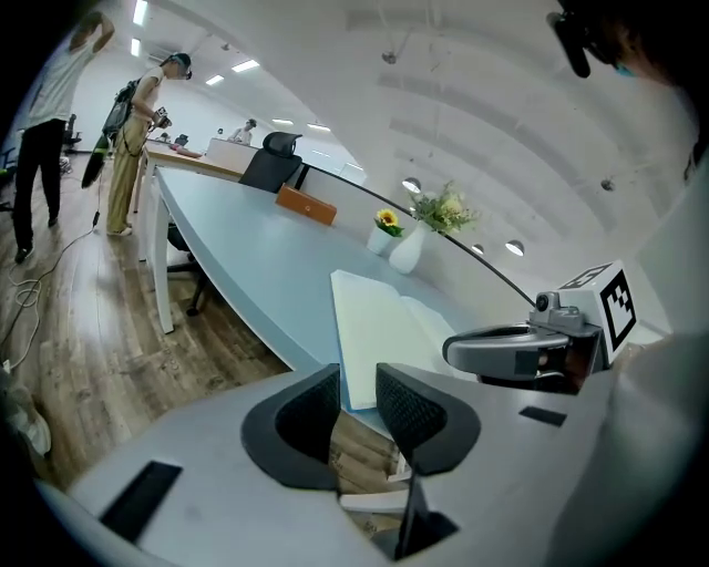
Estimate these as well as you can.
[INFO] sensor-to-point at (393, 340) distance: 19.8 cm.
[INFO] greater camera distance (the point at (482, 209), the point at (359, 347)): The point at (482, 209).
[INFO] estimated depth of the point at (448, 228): 51.6 cm.
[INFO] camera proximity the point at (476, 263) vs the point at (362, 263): The point at (362, 263).
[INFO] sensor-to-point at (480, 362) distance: 10.8 cm.
